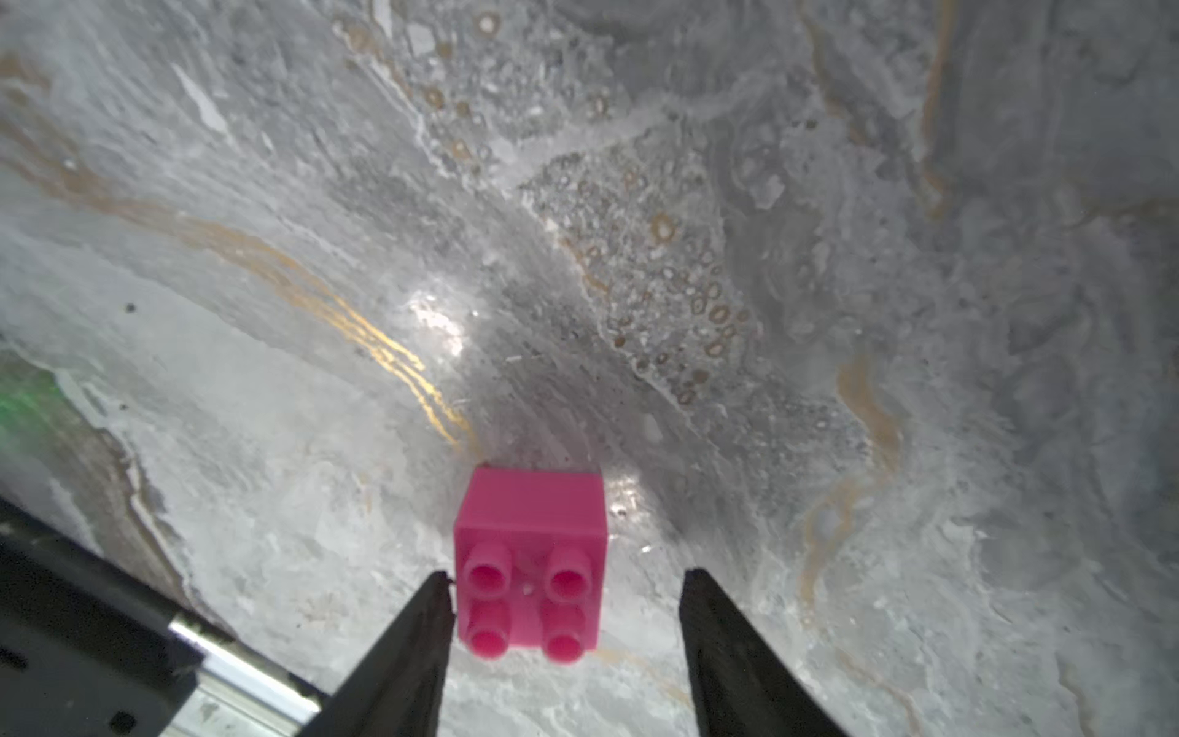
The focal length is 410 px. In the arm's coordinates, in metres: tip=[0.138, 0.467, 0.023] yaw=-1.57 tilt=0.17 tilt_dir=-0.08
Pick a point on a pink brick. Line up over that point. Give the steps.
Pink brick: at (530, 526)
Going straight down, the gripper lands at: (574, 596)
Gap right in the image: about -0.009 m
Gap up in the image: about 0.022 m
Image right, in the arm's axes = (cos(yaw), sin(yaw)) = (cos(-1.57), sin(-1.57)) = (0.001, -1.000)
Image up, in the arm's axes = (-sin(yaw), cos(yaw)) = (1.000, 0.001)
Move = gap right * image right + gap up * image up = -0.009 * (0.001, -1.000) + 0.022 * (1.000, 0.001) = (0.022, 0.009) m
Target = tip + move = (0.138, 0.467) + (0.022, 0.009) = (0.160, 0.476) m
Length of the move = sqrt(0.022^2 + 0.009^2) = 0.024 m
Lined up before the move (within 0.02 m)? 0.024 >= 0.02, so no
